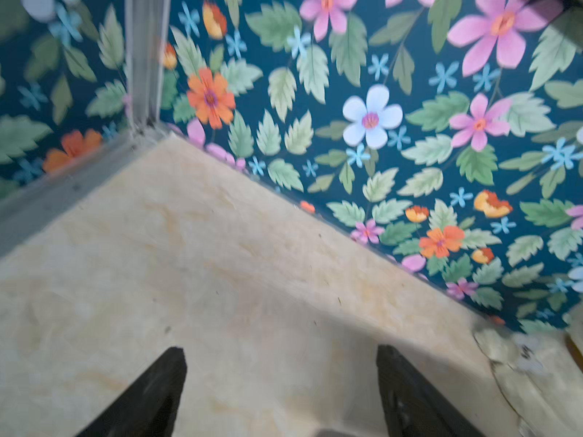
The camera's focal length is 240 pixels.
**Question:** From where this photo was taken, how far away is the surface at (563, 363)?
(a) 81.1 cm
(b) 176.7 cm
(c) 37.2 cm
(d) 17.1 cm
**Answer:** (c) 37.2 cm

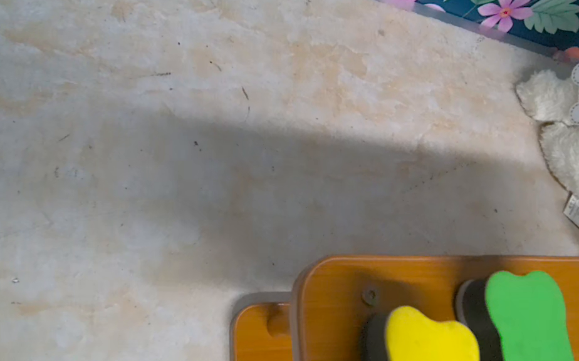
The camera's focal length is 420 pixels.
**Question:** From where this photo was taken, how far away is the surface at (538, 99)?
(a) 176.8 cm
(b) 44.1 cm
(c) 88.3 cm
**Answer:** (b) 44.1 cm

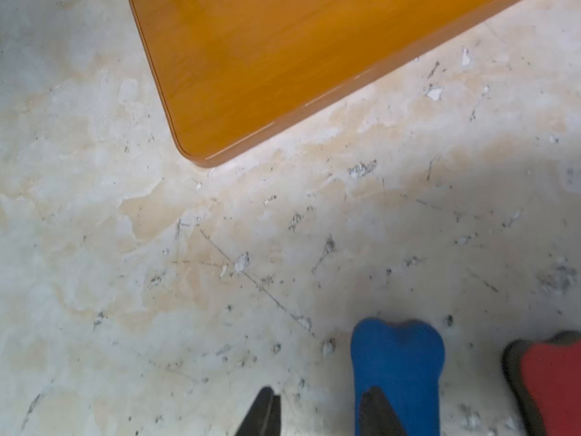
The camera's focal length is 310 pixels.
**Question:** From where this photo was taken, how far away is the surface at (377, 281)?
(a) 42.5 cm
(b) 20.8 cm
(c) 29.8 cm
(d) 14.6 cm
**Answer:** (d) 14.6 cm

